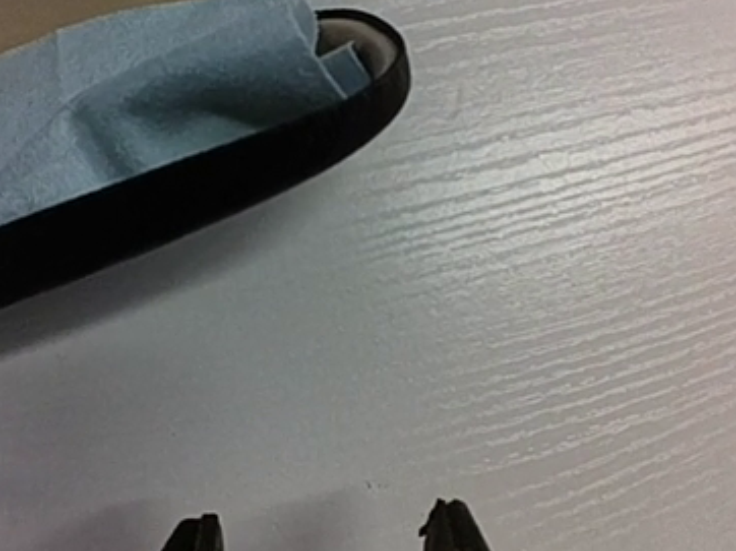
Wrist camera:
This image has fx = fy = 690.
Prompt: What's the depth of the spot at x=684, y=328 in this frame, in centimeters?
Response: 14.9 cm

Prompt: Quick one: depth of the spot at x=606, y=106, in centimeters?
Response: 15.1 cm

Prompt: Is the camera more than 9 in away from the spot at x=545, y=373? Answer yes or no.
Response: no

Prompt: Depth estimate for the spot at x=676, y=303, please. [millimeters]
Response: 149 mm

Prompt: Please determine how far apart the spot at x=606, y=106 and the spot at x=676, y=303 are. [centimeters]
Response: 4.8 cm

